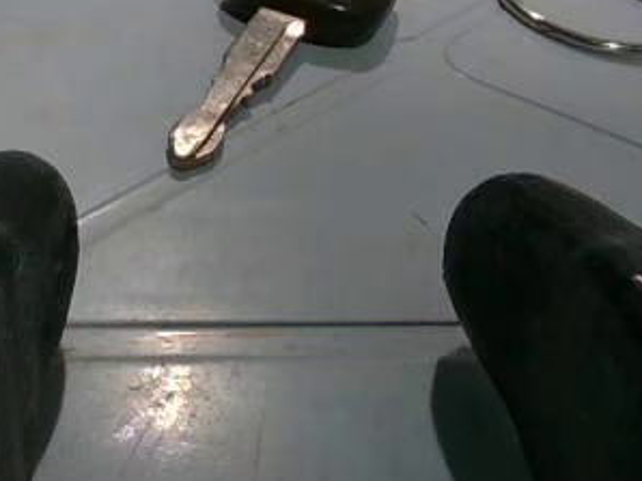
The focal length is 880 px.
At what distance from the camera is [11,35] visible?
16.4cm

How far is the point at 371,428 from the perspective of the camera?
0.112 metres

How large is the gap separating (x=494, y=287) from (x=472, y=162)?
0.203 feet

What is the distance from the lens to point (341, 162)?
0.502ft

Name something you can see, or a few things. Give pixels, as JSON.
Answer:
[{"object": "ring key", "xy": [617, 3]}]

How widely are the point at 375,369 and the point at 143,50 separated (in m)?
0.085

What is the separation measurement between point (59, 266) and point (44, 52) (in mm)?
80

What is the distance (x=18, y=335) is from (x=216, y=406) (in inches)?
1.37

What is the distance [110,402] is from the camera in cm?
10.7

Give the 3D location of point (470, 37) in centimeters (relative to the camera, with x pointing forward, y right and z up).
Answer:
(19.6, 3.3, 4.5)

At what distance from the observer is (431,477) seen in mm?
108

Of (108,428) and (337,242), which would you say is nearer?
(108,428)

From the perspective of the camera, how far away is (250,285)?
4.97 inches

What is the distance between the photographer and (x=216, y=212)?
5.40 inches

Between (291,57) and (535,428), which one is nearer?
(535,428)

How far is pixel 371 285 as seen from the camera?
0.131 metres

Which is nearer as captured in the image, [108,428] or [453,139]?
[108,428]

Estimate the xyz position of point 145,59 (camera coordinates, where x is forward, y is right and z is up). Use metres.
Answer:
(0.166, -0.034, 0.035)
